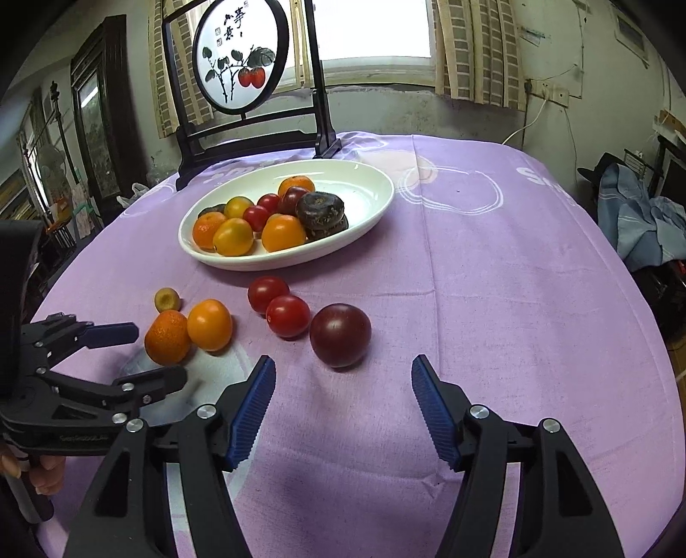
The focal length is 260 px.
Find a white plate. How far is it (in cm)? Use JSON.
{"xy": [365, 189], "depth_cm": 32.0}
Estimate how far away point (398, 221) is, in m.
0.276
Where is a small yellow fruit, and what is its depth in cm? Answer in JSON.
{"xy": [167, 299], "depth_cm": 20.0}
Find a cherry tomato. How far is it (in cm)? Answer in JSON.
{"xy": [287, 312], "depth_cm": 17.3}
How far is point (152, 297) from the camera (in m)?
0.231
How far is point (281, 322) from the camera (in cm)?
17.2
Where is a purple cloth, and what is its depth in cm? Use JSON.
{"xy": [484, 270], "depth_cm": 21.0}
